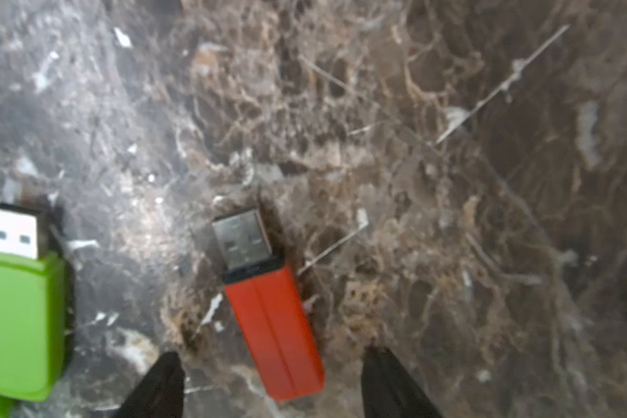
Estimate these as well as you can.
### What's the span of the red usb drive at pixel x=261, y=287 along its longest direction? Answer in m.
0.052 m.

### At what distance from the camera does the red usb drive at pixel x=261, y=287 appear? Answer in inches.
3.4 in.

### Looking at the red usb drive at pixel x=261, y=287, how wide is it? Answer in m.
0.017 m.

